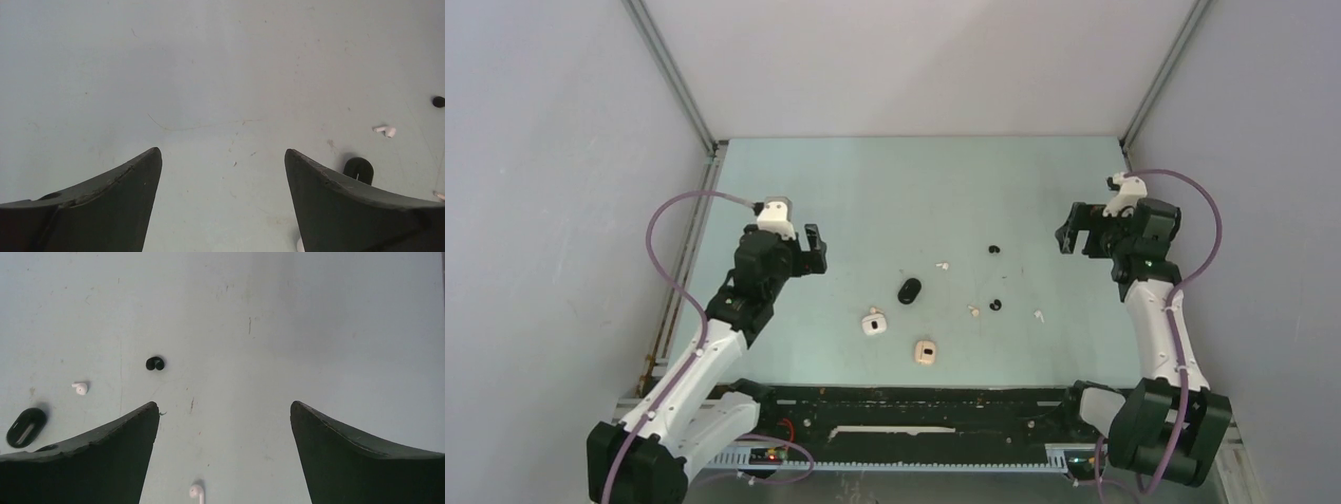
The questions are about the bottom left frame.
[INFO] claw tip to the black earbud seen at (154,363) distance: 217 mm
